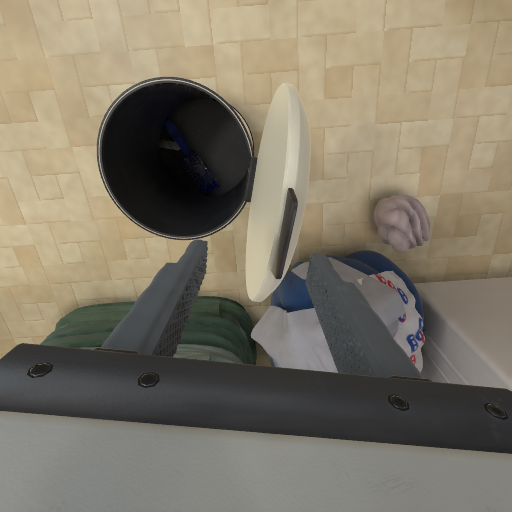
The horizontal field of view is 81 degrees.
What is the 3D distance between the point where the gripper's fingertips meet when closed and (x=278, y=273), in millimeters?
44

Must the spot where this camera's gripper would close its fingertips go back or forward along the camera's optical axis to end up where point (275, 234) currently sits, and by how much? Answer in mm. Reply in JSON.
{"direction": "forward", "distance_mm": 47}

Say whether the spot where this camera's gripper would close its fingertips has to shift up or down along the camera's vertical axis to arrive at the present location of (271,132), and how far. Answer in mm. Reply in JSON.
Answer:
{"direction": "up", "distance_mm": 147}

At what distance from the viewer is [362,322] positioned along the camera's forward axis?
0.123 metres

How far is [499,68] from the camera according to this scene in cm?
72.3

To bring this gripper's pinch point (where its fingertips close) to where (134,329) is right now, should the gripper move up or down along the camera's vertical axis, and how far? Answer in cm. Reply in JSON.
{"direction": "down", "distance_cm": 2.0}

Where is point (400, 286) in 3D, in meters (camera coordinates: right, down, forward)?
(0.343, 0.072, 0.711)

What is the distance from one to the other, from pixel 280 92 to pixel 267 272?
0.623 feet

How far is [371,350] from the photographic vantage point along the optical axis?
10.8cm

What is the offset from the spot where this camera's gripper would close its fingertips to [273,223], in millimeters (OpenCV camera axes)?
(14, -34, 59)

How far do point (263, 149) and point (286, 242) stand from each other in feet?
0.688

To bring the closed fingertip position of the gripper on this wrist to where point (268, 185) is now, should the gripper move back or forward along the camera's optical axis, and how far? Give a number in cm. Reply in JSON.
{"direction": "forward", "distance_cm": 11.3}

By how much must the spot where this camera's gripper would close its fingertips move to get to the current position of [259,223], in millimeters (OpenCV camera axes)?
(3, -43, 148)

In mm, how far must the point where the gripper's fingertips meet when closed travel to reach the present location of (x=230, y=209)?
382

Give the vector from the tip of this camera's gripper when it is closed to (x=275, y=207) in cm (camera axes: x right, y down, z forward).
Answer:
(1.6, -4.8, 5.8)

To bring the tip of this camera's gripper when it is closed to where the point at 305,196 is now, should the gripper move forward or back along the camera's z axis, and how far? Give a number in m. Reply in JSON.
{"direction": "forward", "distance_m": 0.055}

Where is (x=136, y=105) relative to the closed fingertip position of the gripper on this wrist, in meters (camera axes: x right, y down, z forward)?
(-0.201, -0.256, 0.292)

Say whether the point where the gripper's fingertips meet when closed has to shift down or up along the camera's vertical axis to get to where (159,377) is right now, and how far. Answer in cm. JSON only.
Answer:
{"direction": "down", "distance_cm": 2.3}

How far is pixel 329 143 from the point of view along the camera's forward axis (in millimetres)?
787

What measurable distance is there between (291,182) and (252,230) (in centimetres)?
17.8
